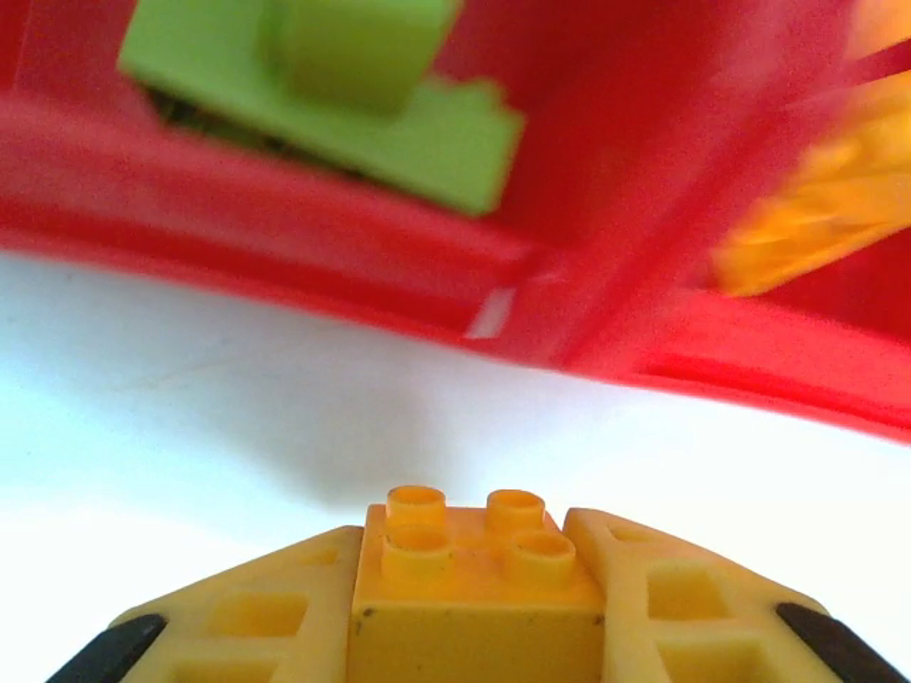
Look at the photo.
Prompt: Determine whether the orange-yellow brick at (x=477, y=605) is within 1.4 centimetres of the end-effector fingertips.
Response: no

